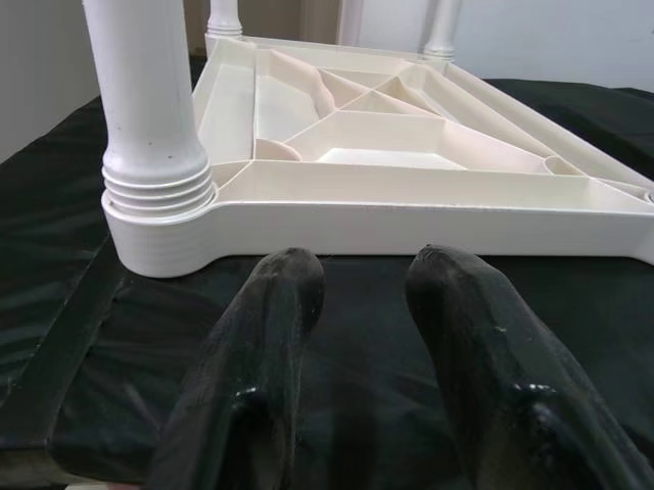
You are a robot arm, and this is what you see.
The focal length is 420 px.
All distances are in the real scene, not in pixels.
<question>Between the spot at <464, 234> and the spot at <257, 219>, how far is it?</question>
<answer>About 11.7 cm</answer>
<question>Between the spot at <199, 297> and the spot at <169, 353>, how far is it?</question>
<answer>About 3.4 cm</answer>
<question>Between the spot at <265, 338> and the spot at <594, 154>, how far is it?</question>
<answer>About 36.4 cm</answer>
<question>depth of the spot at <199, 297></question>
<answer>About 19.4 cm</answer>
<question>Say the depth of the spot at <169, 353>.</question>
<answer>About 16.6 cm</answer>
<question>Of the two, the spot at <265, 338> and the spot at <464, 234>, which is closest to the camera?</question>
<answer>The spot at <265, 338></answer>
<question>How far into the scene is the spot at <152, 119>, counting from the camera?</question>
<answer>About 15.9 cm</answer>
